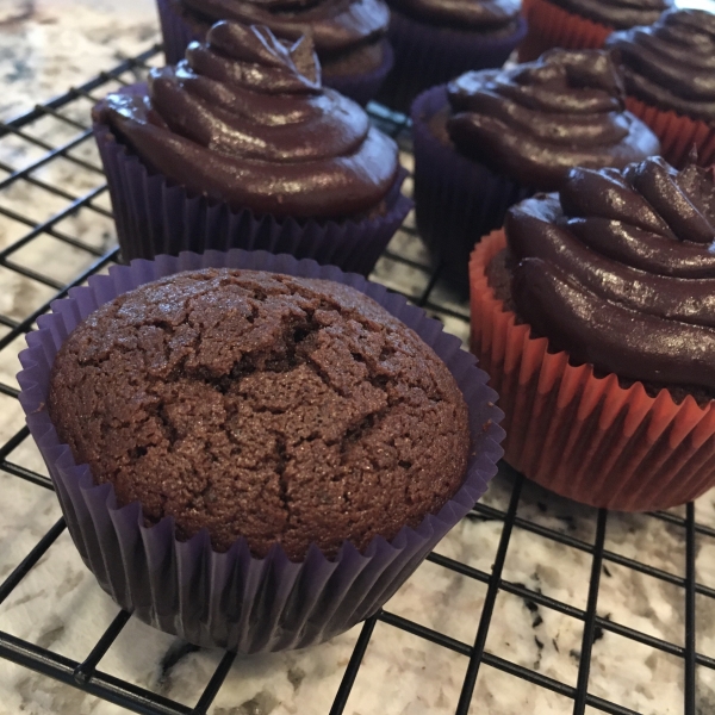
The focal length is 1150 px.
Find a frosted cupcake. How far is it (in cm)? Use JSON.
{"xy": [248, 156], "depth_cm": 21.9}
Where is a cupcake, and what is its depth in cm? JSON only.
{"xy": [255, 443], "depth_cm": 16.6}
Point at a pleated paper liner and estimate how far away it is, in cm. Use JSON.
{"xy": [236, 576], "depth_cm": 16.2}
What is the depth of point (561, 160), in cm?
24.4
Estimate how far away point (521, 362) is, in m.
0.209
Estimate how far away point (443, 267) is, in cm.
27.6
